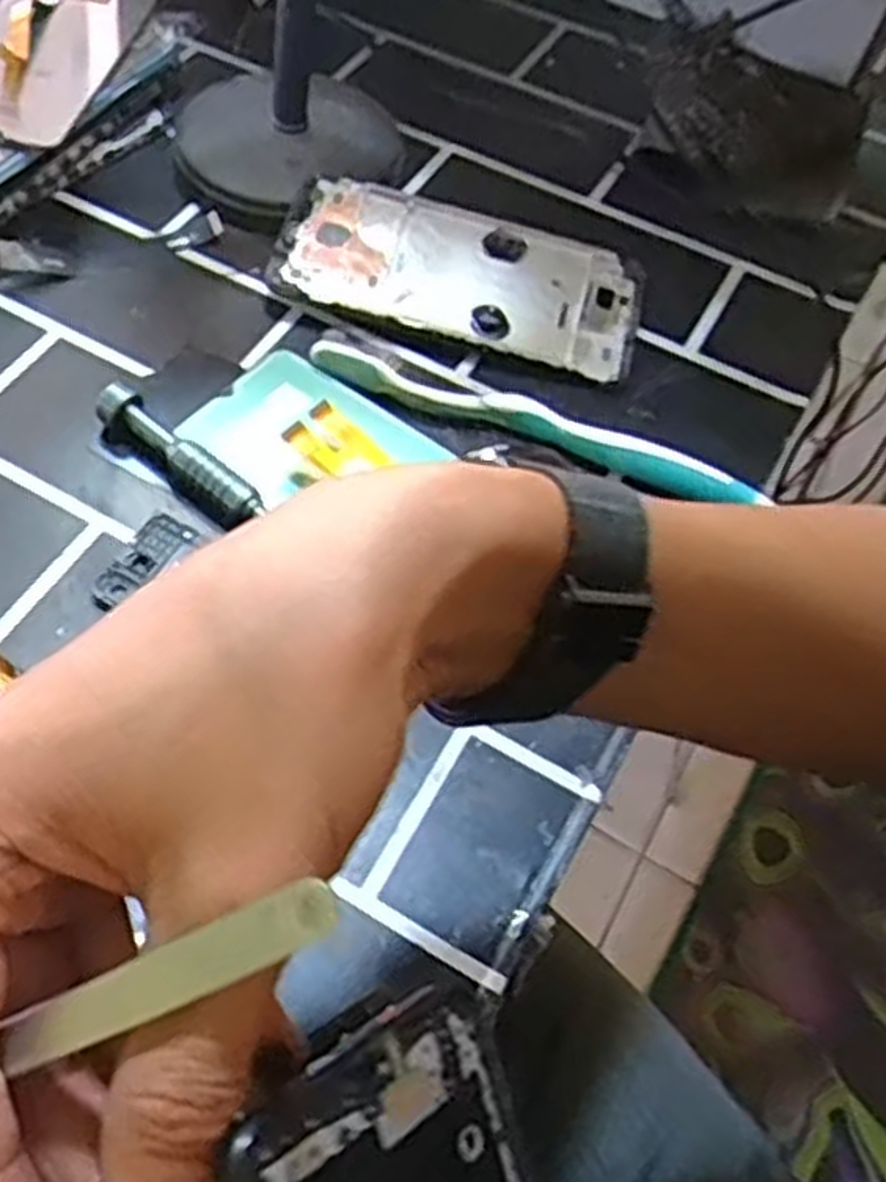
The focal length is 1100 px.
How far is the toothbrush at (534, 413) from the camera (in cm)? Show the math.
Opposite edges: (310, 349), (769, 503)
Physical size across the line of sight: about 19.1 cm
Apparent size = sqrt((769 - 310)^2 + (503 - 349)^2) = 484 px
Distance = focal length * physical size / apparent size = 1100 * 19.1 / 484 = 43.4 cm
